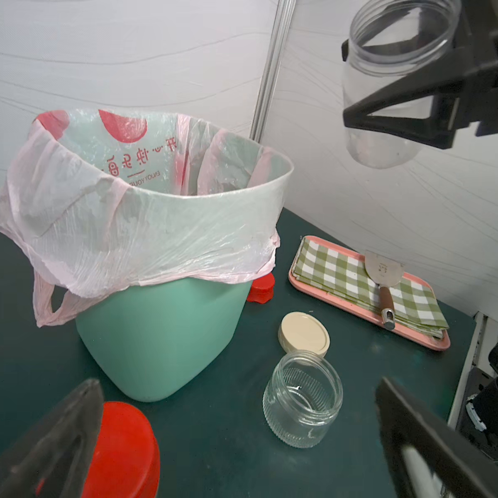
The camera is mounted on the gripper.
With the gripper as reference, the loose red lid at x=261, y=288 sits to the right.
Measured along the approach axis, the fingertips are short of the loose red lid at x=261, y=288 by 13 inches.
